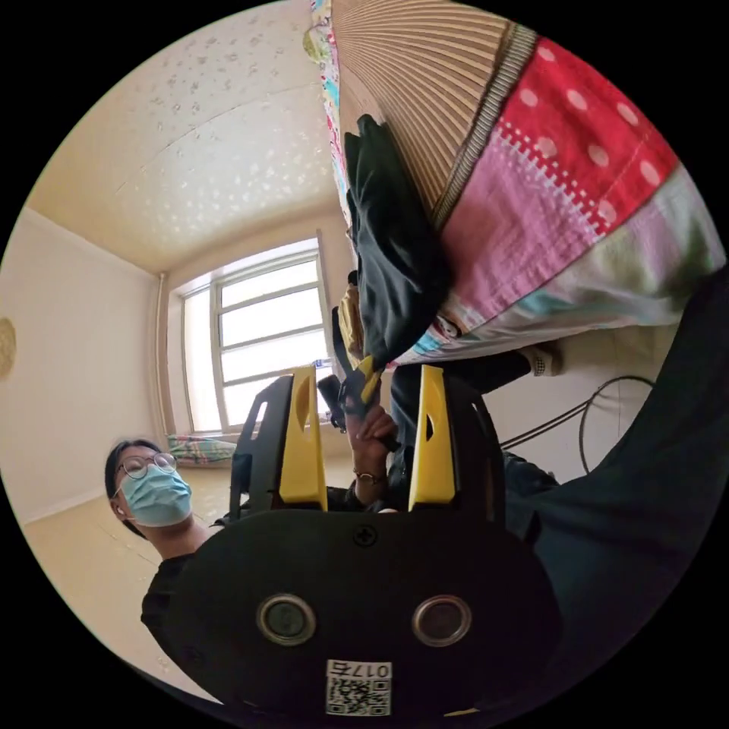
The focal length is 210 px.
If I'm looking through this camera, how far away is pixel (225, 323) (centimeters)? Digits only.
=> 215
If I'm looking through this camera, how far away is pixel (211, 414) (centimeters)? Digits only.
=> 211
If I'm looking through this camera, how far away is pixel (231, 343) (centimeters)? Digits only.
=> 214
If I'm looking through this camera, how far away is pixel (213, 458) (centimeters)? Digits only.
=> 180
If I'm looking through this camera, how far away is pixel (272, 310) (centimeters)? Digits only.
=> 211
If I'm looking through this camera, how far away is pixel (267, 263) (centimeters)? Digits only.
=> 208
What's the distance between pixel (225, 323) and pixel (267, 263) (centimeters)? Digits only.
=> 85
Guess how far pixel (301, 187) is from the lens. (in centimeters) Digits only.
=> 144
